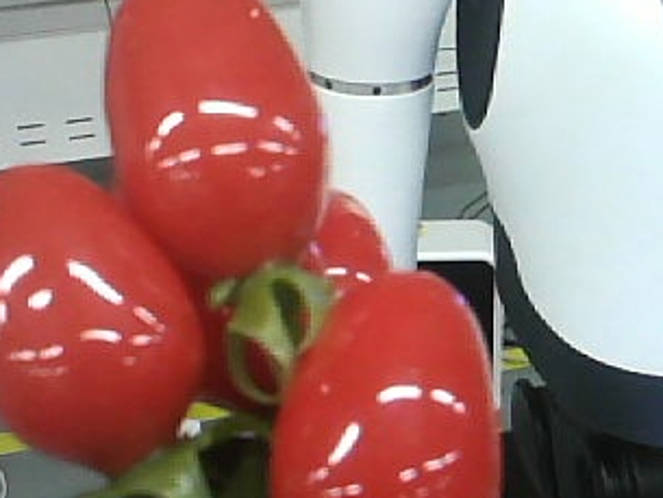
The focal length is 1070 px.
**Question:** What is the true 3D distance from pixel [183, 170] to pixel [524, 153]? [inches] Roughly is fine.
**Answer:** Around 23 inches.

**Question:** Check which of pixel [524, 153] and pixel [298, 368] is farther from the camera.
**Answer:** It's pixel [524, 153].

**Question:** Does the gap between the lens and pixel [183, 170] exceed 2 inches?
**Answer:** Yes.

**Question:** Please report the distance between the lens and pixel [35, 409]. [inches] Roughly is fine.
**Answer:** 3 inches, roughly.

